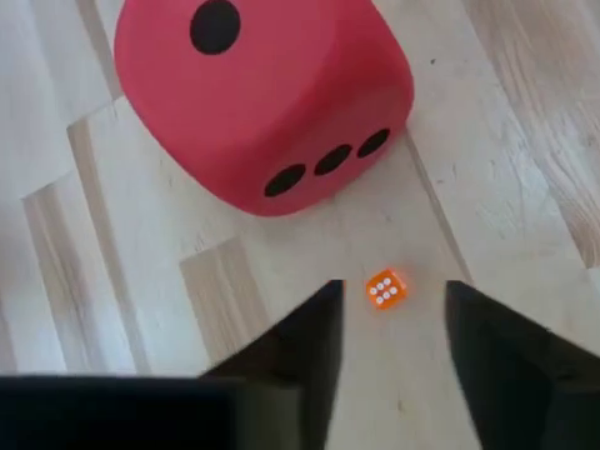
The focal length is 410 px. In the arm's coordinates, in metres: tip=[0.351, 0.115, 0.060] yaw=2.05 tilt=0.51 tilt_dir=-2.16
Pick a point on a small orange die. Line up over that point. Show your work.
Small orange die: at (385, 286)
Spot straight below the gripper: (423, 281)
Gap right in the picture ≈ -0.017 m
Gap up in the picture ≈ -0.002 m
Picture right, in the arm's axes = (cos(yaw), sin(yaw)) = (cos(2.05), sin(2.05)) = (-0.461, 0.887)
Picture up, in the arm's axes = (-sin(yaw), cos(yaw)) = (-0.887, -0.461)
Move = gap right × picture right + gap up × picture up = -0.017 × (-0.461, 0.887) + (-0.002) × (-0.887, -0.461) = (0.010, -0.014) m
Goal = tip + move = (0.351, 0.115) + (0.010, -0.014) = (0.361, 0.101) m
Distance to move = √(0.010² + (-0.014)²) = 0.017 m
Lined up before the move (within 0.02 m)? 0.017 < 0.02, so yes
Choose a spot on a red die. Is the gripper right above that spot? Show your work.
Red die: at (265, 81)
Spot straight below the gripper: (423, 281)
Gap right in the picture ≈ -0.036 m
Gap up in the picture ≈ 0.059 m
Picture right, in the arm's axes = (cos(yaw), sin(yaw)) = (cos(2.05), sin(2.05)) = (-0.461, 0.887)
Picture up, in the arm's axes = (-sin(yaw), cos(yaw)) = (-0.887, -0.461)
Move = gap right × picture right + gap up × picture up = -0.036 × (-0.461, 0.887) + 0.059 × (-0.887, -0.461) = (-0.036, -0.059) m
Goal = tip + move = (0.351, 0.115) + (-0.036, -0.059) = (0.315, 0.056) m
Distance to move = √((-0.036)² + (-0.059)²) = 0.069 m
Lined up (within 0.02 m)? 0.069 ≥ 0.02, so no
